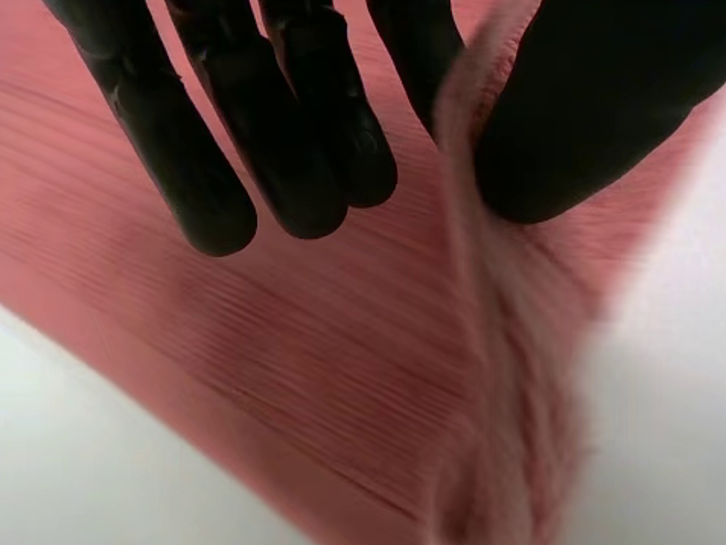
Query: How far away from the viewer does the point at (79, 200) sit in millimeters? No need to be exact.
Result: 227 millimetres
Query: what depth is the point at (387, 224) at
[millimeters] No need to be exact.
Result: 204 millimetres
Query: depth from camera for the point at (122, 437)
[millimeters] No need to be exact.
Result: 190 millimetres
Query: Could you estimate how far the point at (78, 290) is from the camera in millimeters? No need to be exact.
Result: 212 millimetres
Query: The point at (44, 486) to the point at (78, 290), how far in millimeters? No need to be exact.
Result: 64 millimetres
